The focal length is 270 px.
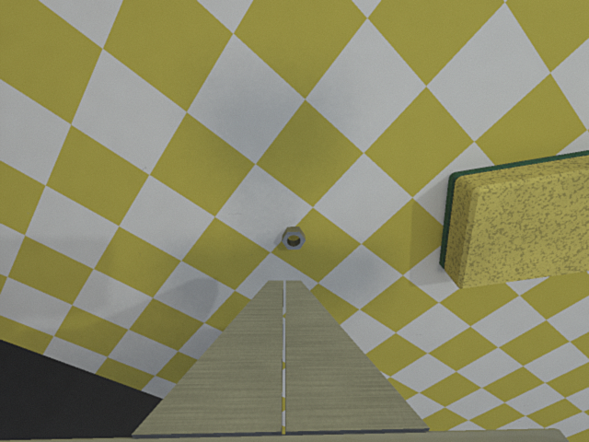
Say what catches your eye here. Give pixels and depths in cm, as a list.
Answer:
- sponge (517, 221): 14.1 cm
- nut (294, 243): 17.1 cm

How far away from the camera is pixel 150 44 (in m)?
0.12

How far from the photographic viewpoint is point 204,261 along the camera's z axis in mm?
180

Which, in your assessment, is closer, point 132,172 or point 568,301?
point 132,172

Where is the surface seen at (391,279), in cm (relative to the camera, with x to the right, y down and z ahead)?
(6.9, 4.2, 19.1)

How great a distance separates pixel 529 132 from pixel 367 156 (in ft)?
0.28

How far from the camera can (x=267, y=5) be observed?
11.6cm

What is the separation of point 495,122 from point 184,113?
6.38 inches

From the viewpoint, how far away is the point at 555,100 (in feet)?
0.45

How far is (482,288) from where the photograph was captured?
0.20 meters

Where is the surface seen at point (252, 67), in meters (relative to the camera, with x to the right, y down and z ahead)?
(-0.020, -0.073, 0.127)

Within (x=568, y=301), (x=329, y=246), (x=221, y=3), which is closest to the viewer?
(x=221, y=3)

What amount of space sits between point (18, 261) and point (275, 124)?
0.19 metres

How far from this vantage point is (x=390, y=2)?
4.59 inches

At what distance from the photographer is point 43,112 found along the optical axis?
13.4 cm

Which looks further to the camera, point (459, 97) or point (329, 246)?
point (329, 246)

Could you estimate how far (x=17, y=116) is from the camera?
0.442 feet

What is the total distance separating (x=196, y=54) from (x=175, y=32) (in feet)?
0.04
